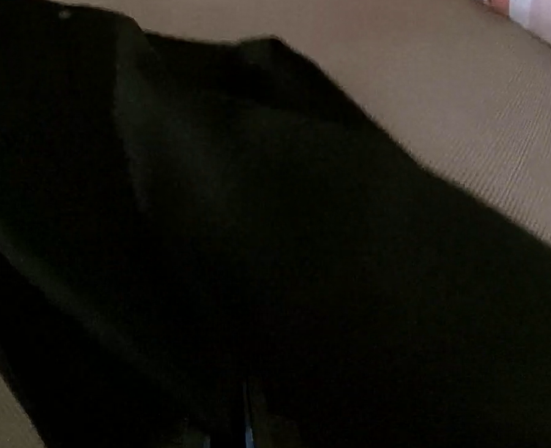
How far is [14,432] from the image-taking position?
0.387ft

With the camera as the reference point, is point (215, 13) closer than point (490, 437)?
No

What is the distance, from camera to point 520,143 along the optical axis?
212 millimetres

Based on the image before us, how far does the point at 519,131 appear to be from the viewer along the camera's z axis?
0.218m

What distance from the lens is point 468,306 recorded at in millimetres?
150

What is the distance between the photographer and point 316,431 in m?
0.123

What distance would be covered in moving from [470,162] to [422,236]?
0.069 meters

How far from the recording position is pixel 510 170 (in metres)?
0.198

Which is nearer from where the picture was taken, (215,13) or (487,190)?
(487,190)

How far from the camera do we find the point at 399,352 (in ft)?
0.452

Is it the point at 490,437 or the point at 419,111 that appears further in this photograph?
the point at 419,111

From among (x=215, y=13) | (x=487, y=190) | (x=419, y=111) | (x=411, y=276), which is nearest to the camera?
(x=411, y=276)

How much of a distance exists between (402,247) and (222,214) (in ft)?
0.268

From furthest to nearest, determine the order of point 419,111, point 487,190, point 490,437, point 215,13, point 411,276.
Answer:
point 215,13, point 419,111, point 487,190, point 411,276, point 490,437

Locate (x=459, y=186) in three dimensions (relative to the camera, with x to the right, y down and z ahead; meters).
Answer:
(0.100, -0.024, 0.189)

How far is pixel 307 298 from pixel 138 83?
0.520 feet

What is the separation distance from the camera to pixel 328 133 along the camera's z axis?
0.630ft

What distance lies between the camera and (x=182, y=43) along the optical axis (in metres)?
0.234

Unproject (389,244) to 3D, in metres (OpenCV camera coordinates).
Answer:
(0.051, 0.008, 0.165)

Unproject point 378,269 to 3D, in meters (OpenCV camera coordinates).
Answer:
(0.044, 0.018, 0.157)

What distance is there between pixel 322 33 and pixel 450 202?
0.532 feet

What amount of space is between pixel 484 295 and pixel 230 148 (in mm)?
139

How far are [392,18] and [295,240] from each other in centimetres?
24.3
